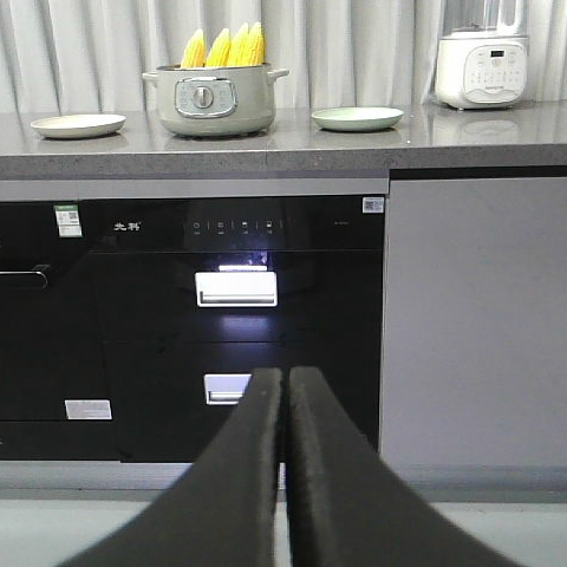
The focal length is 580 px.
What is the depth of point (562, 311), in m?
1.159
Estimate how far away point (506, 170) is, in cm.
106.0
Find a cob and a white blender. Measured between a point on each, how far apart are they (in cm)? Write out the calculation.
Cob: pixel (194, 58), depth ≈ 136.4 cm
White blender: pixel (482, 58), depth ≈ 138.4 cm
Offset across the image ≈ 67.4 cm
Depth offset = 138.4 - 136.4 = 2.0 cm
Total distance = sqrt(offset across the image^2 + depth offset^2) = sqrt(67.4^2 + 2.0^2) = 67.4 cm
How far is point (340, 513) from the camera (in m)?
0.067
